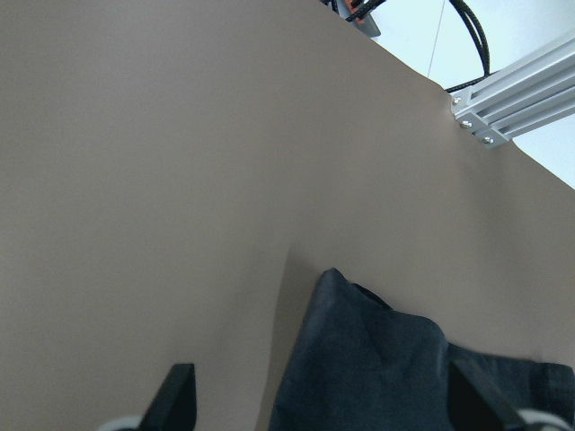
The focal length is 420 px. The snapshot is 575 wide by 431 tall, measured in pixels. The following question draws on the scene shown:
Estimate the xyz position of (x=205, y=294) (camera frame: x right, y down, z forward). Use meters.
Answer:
(-0.051, 0.048, 0.258)

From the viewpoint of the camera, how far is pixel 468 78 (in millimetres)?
520

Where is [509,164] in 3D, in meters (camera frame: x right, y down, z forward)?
(0.226, -0.054, 0.425)

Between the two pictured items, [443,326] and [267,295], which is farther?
[443,326]

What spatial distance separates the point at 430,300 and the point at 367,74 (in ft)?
0.648

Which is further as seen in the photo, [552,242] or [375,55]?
[552,242]

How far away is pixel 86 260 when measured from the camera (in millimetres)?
232

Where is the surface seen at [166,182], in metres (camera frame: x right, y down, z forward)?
(-0.077, -0.022, 0.265)

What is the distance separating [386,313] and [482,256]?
13.1cm

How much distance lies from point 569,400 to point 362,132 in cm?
31.2

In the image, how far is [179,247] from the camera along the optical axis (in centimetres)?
25.8

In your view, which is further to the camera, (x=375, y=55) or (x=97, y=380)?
(x=375, y=55)

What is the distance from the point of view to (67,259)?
22.8 centimetres

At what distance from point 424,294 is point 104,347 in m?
0.242

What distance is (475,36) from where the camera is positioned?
15.91 inches

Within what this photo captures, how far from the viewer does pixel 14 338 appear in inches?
8.09

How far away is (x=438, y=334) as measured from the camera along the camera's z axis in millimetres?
327

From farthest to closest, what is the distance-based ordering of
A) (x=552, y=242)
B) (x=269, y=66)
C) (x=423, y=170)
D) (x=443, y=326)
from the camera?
(x=552, y=242), (x=423, y=170), (x=443, y=326), (x=269, y=66)

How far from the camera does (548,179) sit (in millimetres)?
452

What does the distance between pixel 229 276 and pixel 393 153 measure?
7.10 inches

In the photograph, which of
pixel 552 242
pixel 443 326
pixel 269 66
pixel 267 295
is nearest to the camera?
pixel 267 295

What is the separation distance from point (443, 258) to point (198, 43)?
10.29 inches

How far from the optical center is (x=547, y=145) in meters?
0.560
